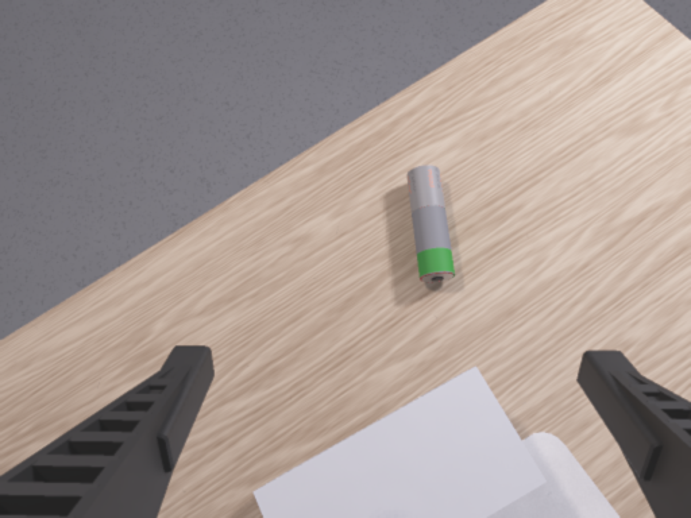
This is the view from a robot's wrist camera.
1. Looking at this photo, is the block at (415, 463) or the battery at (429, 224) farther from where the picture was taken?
the battery
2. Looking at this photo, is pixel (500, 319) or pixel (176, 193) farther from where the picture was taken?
pixel (176, 193)
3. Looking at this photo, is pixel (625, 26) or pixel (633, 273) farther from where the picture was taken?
pixel (625, 26)
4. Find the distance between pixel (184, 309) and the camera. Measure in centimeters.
29.9 cm
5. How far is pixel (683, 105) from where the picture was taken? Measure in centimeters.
31.4 cm
